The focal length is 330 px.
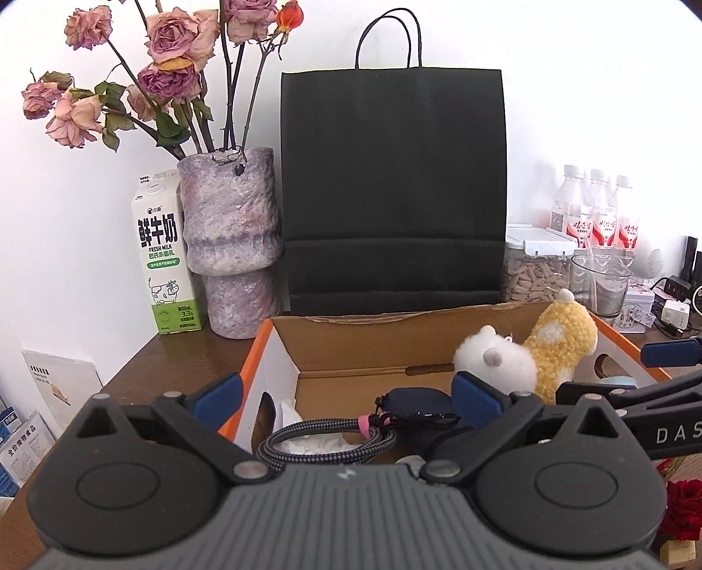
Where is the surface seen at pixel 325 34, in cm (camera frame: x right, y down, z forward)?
(-3.2, -37.3, 36.2)

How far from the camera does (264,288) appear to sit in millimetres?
414

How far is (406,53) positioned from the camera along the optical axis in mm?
368

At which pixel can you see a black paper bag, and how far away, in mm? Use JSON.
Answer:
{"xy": [395, 189], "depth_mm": 342}

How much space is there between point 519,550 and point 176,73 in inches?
14.35

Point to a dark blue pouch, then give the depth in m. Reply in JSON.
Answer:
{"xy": [417, 401], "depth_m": 0.228}

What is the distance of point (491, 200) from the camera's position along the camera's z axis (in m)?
0.329

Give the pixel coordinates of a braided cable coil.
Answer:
[325, 439]

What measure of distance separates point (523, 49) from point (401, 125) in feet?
0.947

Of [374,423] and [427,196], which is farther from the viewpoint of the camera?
[427,196]

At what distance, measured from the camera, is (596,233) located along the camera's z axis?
390 millimetres

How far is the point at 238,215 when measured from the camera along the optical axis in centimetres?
35.2

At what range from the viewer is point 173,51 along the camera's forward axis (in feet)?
0.675

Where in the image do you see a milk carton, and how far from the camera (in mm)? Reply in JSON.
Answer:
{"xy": [165, 254], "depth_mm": 398}

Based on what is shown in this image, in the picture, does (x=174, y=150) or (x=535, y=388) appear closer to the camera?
(x=535, y=388)

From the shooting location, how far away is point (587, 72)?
1.107ft

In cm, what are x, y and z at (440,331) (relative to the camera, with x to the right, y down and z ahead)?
(9.3, 3.7, 31.6)

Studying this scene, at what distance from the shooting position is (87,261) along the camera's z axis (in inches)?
20.19

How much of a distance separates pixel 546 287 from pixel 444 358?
173 millimetres

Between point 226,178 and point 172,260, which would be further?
point 172,260

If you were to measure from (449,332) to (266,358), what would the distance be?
17.9 cm
